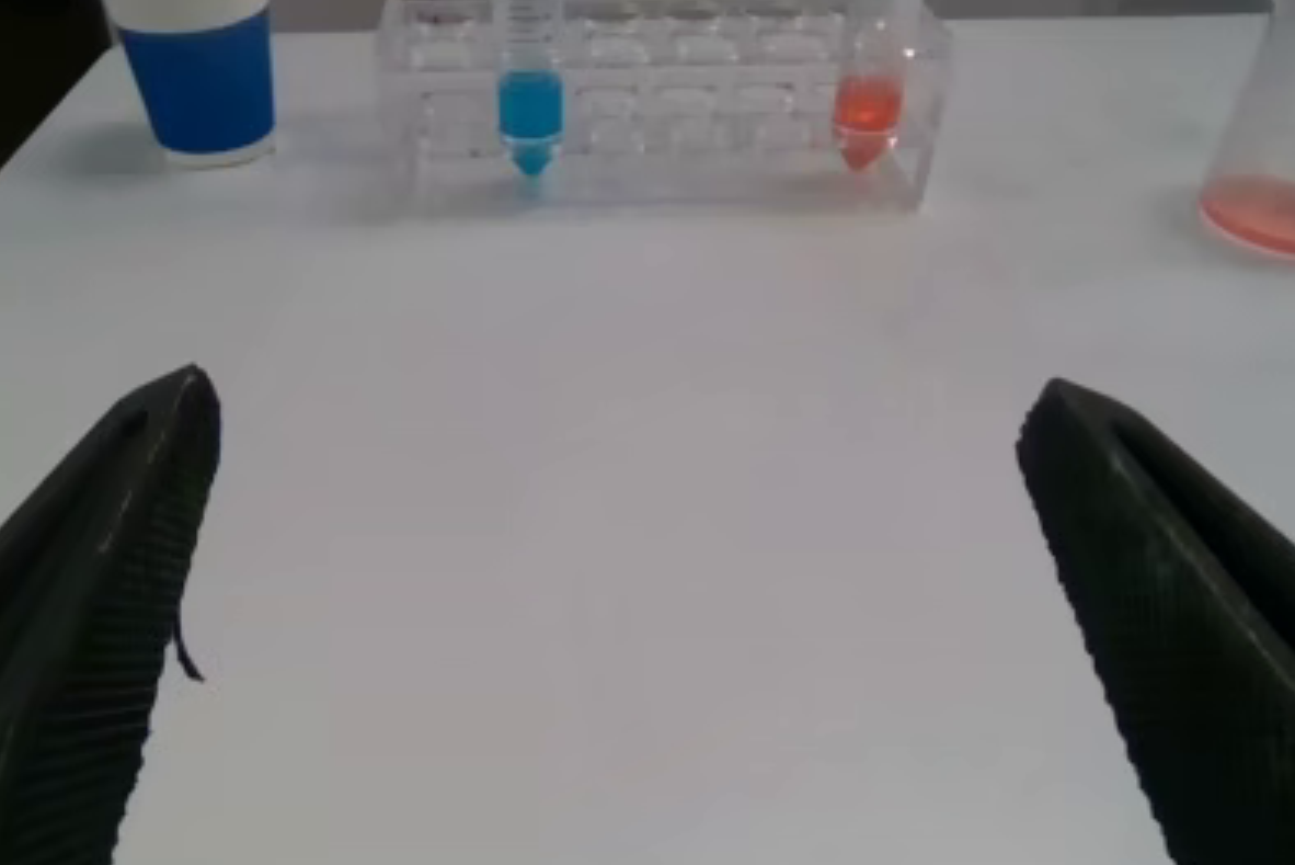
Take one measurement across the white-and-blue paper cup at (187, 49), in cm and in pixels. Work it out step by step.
Actual size ≈ 6.3 cm
Edges: (125, 51), (266, 47)
Size in the image = √((266 - 125)² + (51 - 47)²) = 141 px
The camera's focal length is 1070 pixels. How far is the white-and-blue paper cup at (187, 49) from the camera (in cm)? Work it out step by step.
Distance from the camera = focal length · actual size / size in the image = 1070 · 6.3 / 141 = 47.8 cm
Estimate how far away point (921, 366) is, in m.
0.38
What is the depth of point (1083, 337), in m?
0.39
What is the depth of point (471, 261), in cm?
44.1
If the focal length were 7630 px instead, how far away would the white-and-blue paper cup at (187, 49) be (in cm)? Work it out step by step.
Distance from the camera = focal length · actual size / size in the image = 7630 · 6.3 / 141 = 340.9 cm
